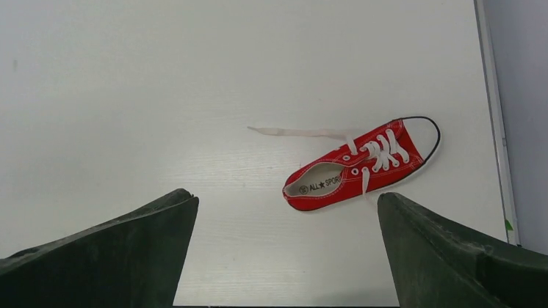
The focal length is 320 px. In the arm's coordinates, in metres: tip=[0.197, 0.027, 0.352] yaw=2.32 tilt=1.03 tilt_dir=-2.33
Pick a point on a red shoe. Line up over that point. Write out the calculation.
Red shoe: pixel (379, 157)
Going straight down, the gripper lands at: (310, 200)
Gap right in the image ≈ 0.096 m
Gap up in the image ≈ 0.061 m
Image right, in the arm's axes = (cos(yaw), sin(yaw)) = (cos(2.32), sin(2.32)) = (-0.681, 0.732)
Image up, in the arm's axes = (-sin(yaw), cos(yaw)) = (-0.732, -0.681)
Move = gap right × image right + gap up × image up = 0.096 × (-0.681, 0.732) + 0.061 × (-0.732, -0.681) = (-0.110, 0.029) m
Goal = tip + move = (0.197, 0.027) + (-0.110, 0.029) = (0.087, 0.056) m
Distance to move = √((-0.110)² + 0.029²) = 0.114 m
Already lined up (within 0.02 m)? 0.114 ≥ 0.02, so no
